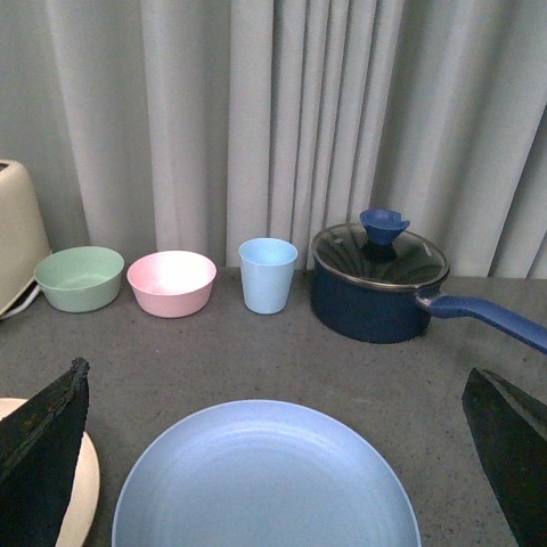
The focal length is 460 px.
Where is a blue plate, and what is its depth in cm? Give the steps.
Position in the image: (262, 484)
Opposite edges: (129, 473), (394, 473)
Apparent size = 394 - 129 = 265 px
Physical size: about 21.2 cm
Distance = focal length * physical size / apparent size = 460 * 21.2 / 265 = 36.8 cm
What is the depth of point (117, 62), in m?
0.576
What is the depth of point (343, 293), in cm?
53.7
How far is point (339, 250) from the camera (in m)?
0.573
